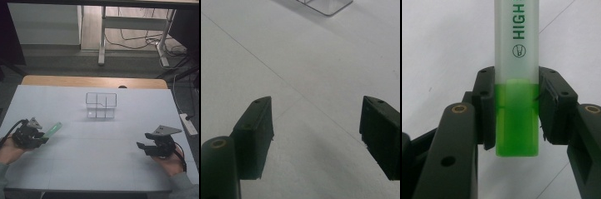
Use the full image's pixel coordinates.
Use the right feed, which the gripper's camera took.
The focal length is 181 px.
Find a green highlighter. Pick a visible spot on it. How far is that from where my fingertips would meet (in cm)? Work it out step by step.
Where the fingertips would meet: pixel (512, 91), depth ≈ 10.8 cm
Green highlighter: pixel (516, 83), depth ≈ 8.9 cm
Forward = object depth − fingertip depth = 8.9 − 10.8 = -1.9 cm
Right of the fingertips ≈ 0.2 cm
Down from the fingertips ≈ -0.3 cm
Distance = √(forward² + right² + down²) = √((-1.9)² + 0.2² + (-0.3)²) = 1.9 cm
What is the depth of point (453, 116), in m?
0.07
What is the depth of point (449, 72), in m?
0.16
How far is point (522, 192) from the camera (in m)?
0.14
